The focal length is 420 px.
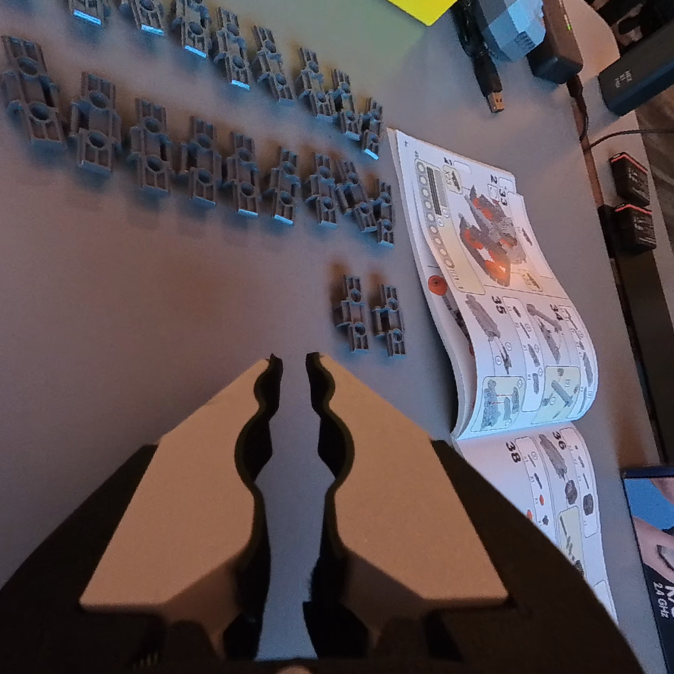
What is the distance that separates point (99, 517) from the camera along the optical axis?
7.0 centimetres

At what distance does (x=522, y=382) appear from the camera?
24.3 centimetres

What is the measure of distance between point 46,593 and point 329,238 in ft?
0.613

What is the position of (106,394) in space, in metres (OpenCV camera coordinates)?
(-0.077, 0.020, 0.133)

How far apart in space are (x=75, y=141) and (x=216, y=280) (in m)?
0.067

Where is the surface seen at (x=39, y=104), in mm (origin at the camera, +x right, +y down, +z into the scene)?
(-99, -75, 144)

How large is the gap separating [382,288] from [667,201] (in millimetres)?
3900

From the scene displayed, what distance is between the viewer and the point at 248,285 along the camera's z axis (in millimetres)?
180

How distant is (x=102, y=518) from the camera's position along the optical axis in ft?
0.229

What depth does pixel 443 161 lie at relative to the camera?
29.5 centimetres

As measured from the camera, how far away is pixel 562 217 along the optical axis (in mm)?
387

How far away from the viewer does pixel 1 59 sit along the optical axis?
149 mm

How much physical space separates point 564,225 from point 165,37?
0.323 metres

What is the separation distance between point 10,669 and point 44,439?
0.282 ft

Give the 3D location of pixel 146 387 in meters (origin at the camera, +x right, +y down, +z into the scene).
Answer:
(-0.067, 0.018, 0.142)

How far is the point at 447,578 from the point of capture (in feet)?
0.209

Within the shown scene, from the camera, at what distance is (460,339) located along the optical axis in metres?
0.239
